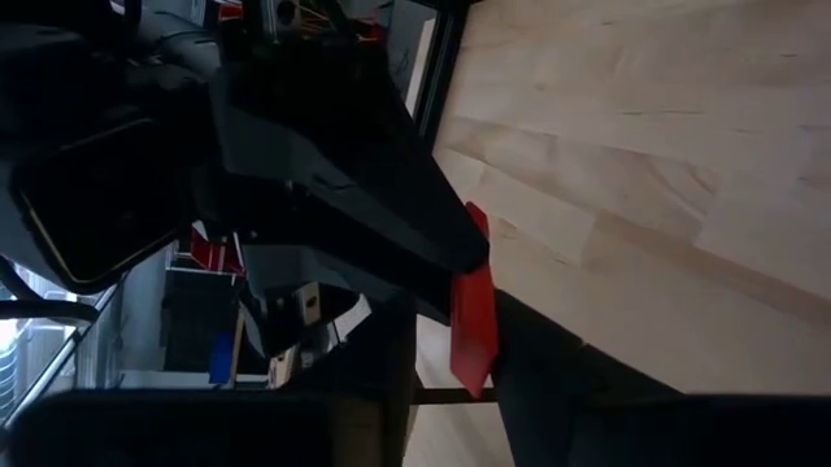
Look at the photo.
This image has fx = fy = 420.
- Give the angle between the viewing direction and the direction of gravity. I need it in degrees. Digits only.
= 69
